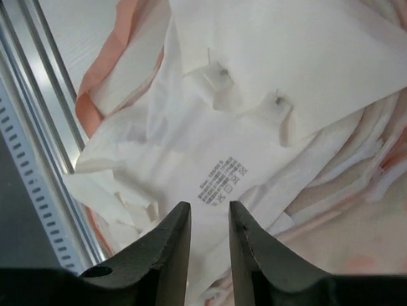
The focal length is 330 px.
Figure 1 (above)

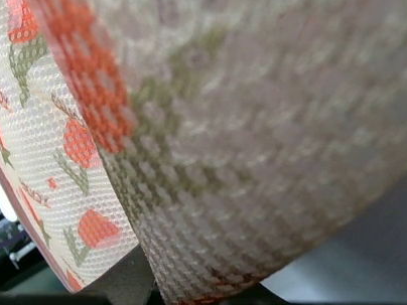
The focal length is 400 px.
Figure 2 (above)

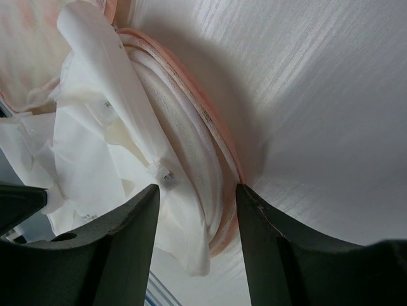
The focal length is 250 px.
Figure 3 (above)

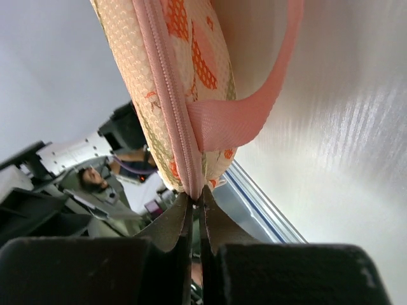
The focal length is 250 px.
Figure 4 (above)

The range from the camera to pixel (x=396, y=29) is 7.5cm.
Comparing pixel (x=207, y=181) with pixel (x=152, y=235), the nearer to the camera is pixel (x=152, y=235).
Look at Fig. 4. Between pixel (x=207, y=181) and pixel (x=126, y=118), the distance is 37.6cm.
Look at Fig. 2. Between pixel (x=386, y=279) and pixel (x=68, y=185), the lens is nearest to pixel (x=386, y=279).
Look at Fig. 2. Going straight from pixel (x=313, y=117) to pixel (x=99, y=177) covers 11.3cm.
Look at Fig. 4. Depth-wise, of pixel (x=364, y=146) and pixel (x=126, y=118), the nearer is pixel (x=364, y=146).
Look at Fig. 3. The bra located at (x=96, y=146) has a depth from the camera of 18.2cm.
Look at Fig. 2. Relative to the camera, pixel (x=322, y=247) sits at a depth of 11.4cm.
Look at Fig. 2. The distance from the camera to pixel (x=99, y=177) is 15.0cm.
